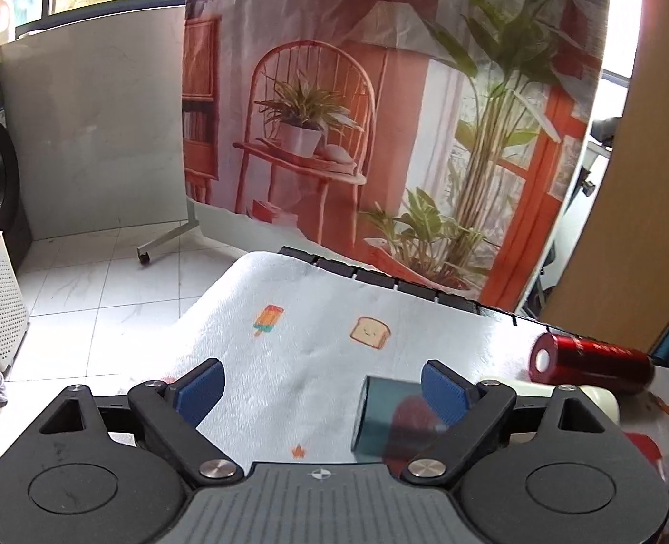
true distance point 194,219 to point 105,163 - 478 mm.
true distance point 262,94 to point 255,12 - 255 mm.
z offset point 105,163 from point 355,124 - 373 mm.
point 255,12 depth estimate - 778 mm.
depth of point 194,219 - 1327 mm.
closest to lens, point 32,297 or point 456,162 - Point 456,162.
